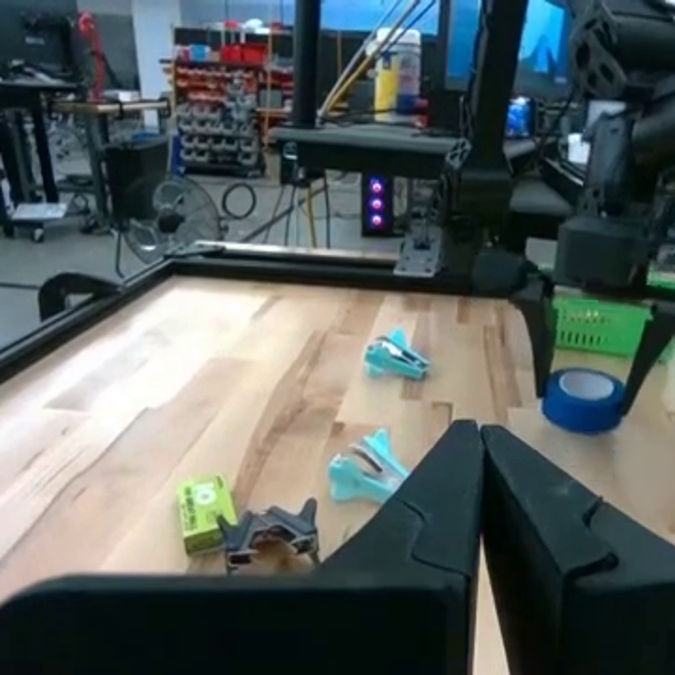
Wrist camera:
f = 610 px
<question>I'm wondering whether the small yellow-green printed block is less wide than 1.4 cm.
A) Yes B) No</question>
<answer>B</answer>
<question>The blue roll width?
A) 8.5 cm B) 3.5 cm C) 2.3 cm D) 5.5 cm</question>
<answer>D</answer>
